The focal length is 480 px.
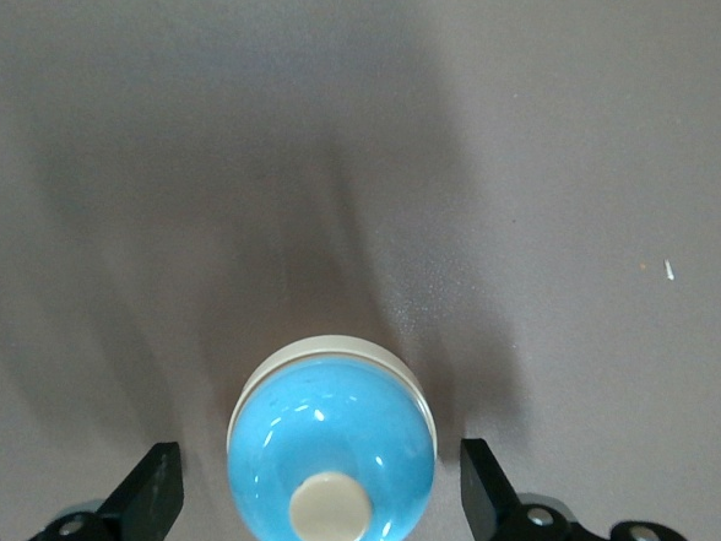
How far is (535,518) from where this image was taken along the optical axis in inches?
4.06

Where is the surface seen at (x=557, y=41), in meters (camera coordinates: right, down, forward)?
(0.057, -0.066, 0.137)

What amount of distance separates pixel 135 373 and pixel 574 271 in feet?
0.455

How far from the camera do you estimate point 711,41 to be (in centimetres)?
13.8

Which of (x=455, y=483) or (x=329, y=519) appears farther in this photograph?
(x=455, y=483)

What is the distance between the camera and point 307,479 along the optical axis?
0.355 ft

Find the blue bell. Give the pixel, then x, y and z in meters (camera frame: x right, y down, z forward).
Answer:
[332,458], at (-0.006, 0.044, 0.110)

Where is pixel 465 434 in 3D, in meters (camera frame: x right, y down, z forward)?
(0.033, 0.052, 0.151)

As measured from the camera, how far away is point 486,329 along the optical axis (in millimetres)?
147

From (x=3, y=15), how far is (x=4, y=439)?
4.96 inches

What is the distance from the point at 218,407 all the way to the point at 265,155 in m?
0.079

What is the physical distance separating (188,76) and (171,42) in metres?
0.010

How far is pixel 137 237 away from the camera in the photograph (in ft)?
0.457

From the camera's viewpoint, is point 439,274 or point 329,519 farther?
point 439,274

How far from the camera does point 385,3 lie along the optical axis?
0.439ft

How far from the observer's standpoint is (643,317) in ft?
0.486

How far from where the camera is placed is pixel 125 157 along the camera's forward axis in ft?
0.447
